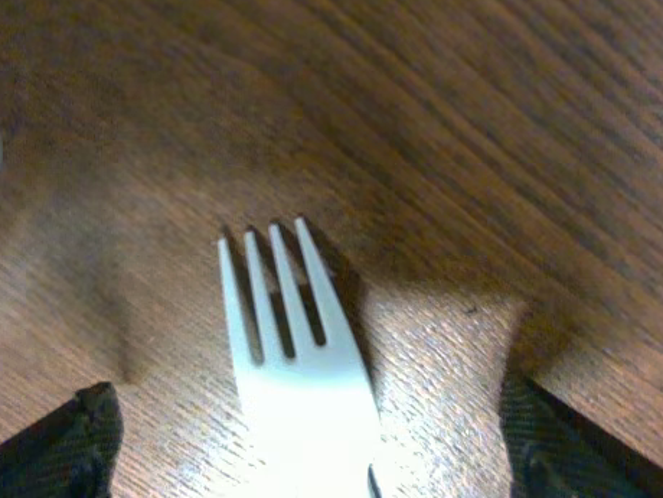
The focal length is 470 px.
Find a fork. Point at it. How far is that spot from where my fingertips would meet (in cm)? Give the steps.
Where the fingertips would meet: at (297, 408), depth ≈ 9.5 cm
Fork: at (304, 384), depth ≈ 8.9 cm
Forward = object depth − fingertip depth = 8.9 − 9.5 = -0.6 cm
Right of the fingertips ≈ 0.1 cm
Down from the fingertips ≈ -0.7 cm
Straight-line distance = √(forward² + right² + down²) = √((-0.6)² + 0.1² + (-0.7)²) = 0.9 cm
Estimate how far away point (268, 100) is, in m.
0.087
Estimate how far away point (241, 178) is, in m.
0.091
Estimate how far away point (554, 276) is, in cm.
9.1
